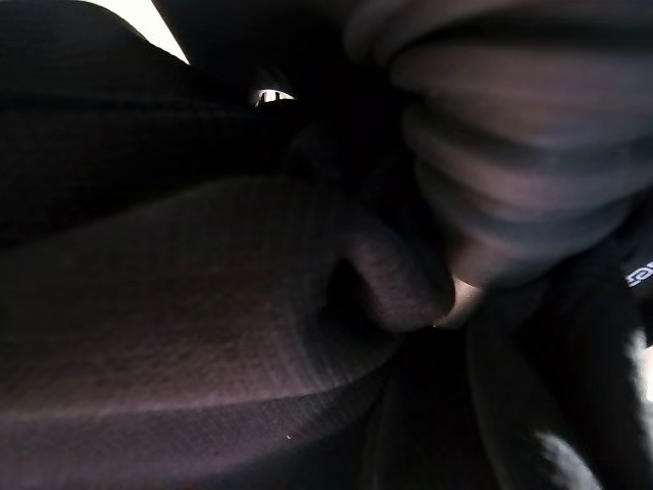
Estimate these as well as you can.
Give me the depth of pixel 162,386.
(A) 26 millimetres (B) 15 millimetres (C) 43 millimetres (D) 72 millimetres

C

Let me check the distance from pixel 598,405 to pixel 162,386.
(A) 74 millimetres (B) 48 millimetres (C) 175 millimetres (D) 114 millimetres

A

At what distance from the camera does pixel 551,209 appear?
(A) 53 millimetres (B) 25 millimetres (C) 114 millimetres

A

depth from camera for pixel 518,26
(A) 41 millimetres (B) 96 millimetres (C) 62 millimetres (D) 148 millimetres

A

